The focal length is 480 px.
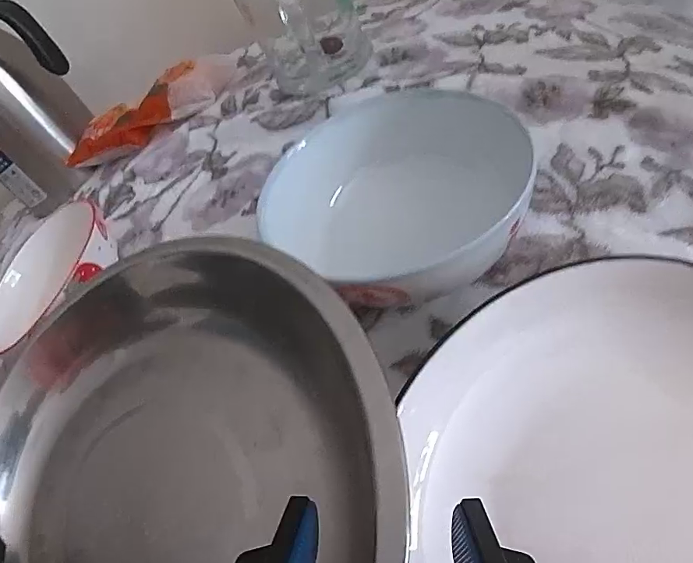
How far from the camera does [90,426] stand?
0.202 metres

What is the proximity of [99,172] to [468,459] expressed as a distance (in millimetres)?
470

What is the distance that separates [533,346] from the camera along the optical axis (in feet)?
0.528

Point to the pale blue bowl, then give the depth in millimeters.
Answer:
[394, 193], 220 millimeters

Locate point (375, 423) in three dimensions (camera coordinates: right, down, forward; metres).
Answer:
(0.007, 0.035, 0.116)

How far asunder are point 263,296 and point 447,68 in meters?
0.241

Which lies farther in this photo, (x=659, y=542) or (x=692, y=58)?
(x=692, y=58)

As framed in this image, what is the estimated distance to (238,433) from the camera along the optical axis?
6.64 inches

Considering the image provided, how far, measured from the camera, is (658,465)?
0.430ft

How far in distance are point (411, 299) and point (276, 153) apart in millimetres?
197

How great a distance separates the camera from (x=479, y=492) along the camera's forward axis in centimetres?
14.7

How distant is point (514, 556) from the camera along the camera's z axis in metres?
0.079

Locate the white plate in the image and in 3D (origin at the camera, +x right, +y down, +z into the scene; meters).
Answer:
(644, 458), at (0.104, 0.057, 0.134)

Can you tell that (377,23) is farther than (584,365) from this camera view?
Yes

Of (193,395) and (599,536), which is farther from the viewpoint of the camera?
(193,395)

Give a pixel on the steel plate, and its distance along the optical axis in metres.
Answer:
(184,458), 0.172 metres

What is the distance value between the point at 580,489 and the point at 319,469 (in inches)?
3.55

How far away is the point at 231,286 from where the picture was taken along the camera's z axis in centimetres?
18.2

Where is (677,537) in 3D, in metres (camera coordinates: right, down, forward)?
(0.110, 0.079, 0.113)

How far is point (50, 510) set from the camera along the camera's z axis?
182 mm
